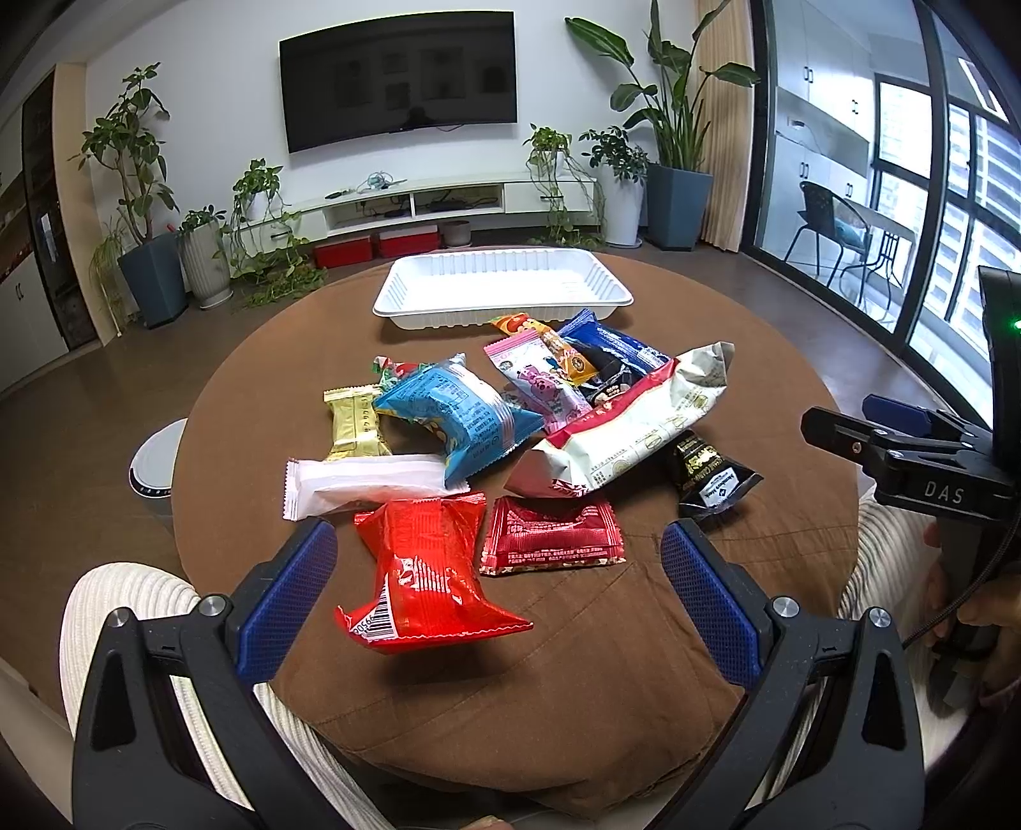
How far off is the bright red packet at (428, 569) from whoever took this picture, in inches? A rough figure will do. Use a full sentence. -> In this image, the depth of the bright red packet at (428, 569) is roughly 6 inches.
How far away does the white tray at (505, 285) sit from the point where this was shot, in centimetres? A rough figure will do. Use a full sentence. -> The camera is separated from the white tray at (505, 285) by 53 centimetres.
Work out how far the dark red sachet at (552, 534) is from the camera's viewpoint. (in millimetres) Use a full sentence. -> The dark red sachet at (552, 534) appears at a camera distance of 217 millimetres.
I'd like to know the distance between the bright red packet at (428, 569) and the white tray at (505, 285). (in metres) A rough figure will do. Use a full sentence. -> The straight-line distance between the bright red packet at (428, 569) and the white tray at (505, 285) is 0.45 metres.
